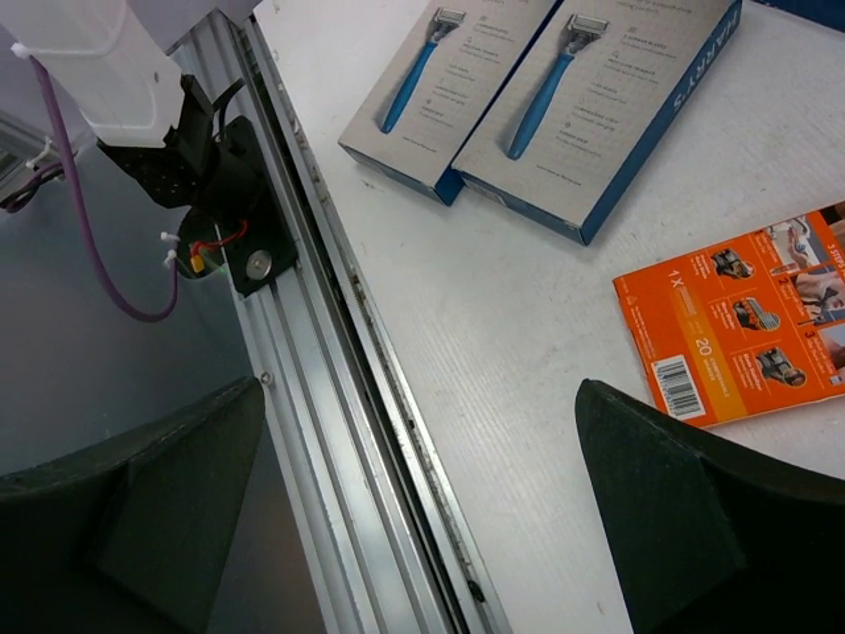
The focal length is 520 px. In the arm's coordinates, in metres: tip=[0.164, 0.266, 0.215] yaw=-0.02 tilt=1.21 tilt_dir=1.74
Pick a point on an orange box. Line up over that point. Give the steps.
Orange box: at (737, 320)
Going straight down, the gripper lands at: (559, 433)
Offset right in the image ~ 0.106 m
Offset up in the image ~ 0.057 m
Image right, in the arm's axes = (cos(yaw), sin(yaw)) = (cos(-0.02), sin(-0.02)) = (1.000, -0.020)
Image up, in the arm's axes = (-sin(yaw), cos(yaw)) = (0.020, 1.000)
Move = offset right * image right + offset up * image up = 0.106 * (1.000, -0.020) + 0.057 * (0.020, 1.000) = (0.107, 0.055) m
Goal = tip + move = (0.164, 0.266) + (0.107, 0.055) = (0.271, 0.321) m
Distance to move = sqrt(0.107**2 + 0.055**2) = 0.120 m
Lined up already (within 0.02 m)? 0.120 >= 0.02, so no
